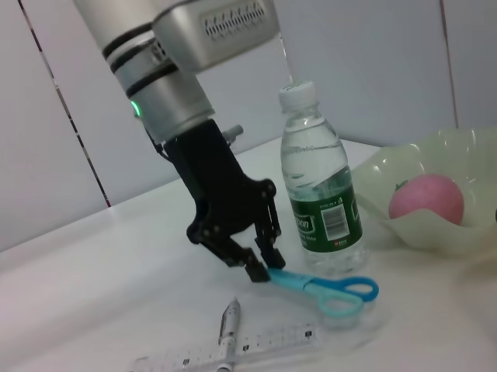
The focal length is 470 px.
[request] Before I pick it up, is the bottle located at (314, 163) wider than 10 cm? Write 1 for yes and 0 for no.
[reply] 0
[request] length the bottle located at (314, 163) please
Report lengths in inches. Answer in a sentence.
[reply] A ruler laid along the bottle located at (314, 163) would read about 7.0 in.
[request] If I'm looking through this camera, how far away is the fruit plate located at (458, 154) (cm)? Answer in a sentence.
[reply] The distance between the lens and the fruit plate located at (458, 154) is 52.8 cm.
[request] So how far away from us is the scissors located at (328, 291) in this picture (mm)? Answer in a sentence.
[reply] The scissors located at (328, 291) appears at a camera distance of 389 mm.
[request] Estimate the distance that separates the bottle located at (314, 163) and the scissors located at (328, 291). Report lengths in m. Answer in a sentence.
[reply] The vector from the bottle located at (314, 163) to the scissors located at (328, 291) has a length of 0.107 m.
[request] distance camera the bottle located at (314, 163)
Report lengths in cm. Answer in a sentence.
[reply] Measured from the camera, the bottle located at (314, 163) is 39.5 cm away.
